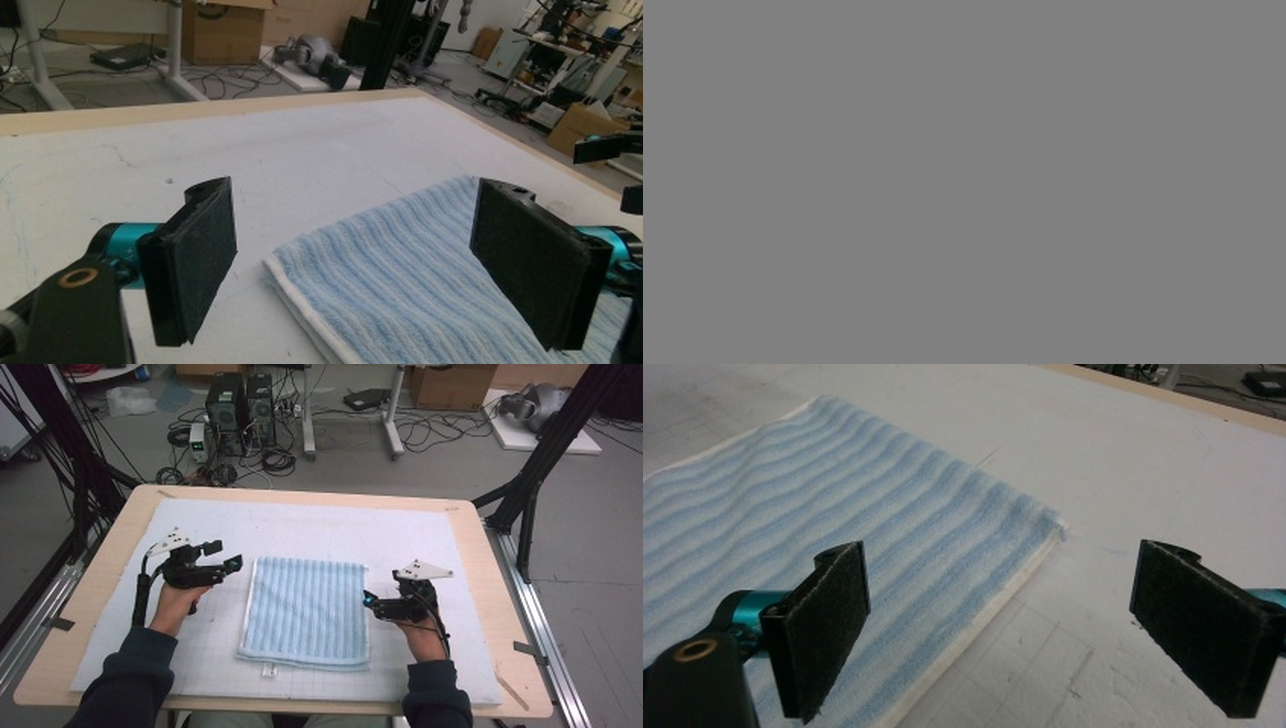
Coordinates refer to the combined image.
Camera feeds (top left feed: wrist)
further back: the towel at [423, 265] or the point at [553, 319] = towel at [423, 265]
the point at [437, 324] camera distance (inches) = 8.3
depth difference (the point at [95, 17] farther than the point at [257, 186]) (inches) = 46.6
